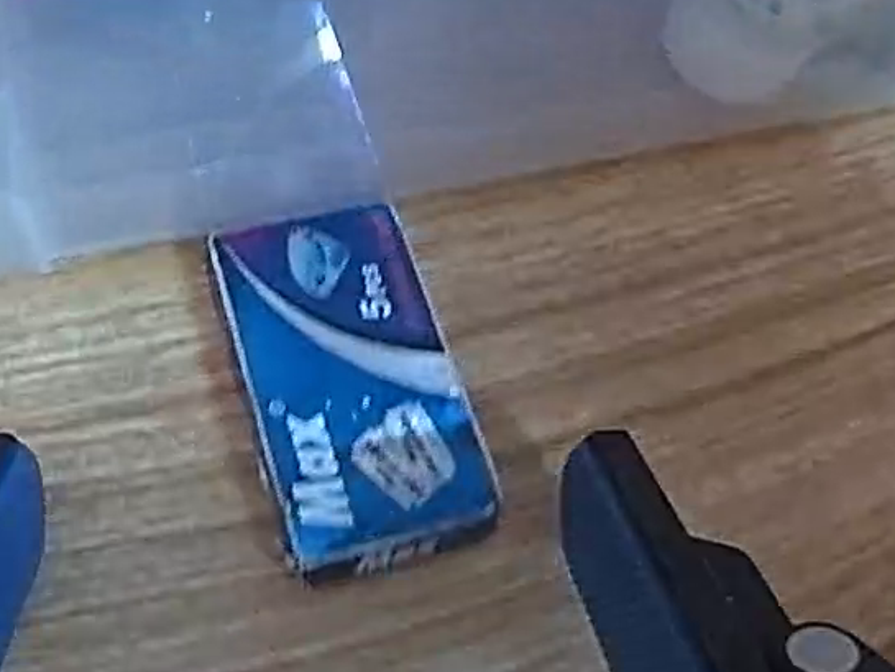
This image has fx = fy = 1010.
Input: Looking at the small blue box, how wide is it (centimetres)? Use a full sentence.
Output: The small blue box is roughly 2.7 cm across.
Input: What's the camera depth reading for the small blue box (centimetres)? Use a full sentence.
Output: The z-distance from the camera to the small blue box is 12.3 cm.
